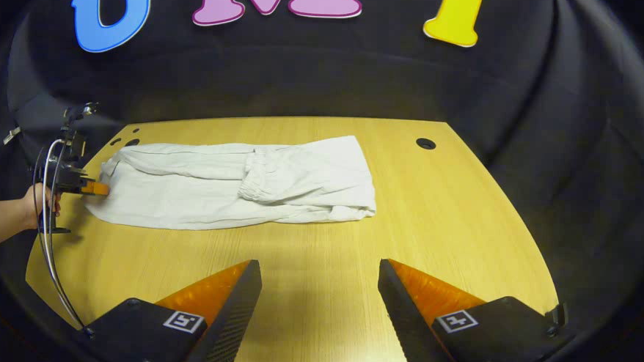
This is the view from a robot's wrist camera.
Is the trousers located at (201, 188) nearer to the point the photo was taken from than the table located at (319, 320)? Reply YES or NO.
NO.
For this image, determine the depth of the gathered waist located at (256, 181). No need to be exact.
Approx. 407 mm.
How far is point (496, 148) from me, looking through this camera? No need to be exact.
Approx. 663 mm.
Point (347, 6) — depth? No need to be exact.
Approx. 370 mm.
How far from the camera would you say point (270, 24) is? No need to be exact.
Approx. 401 mm.
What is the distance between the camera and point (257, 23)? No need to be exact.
Approx. 393 mm.
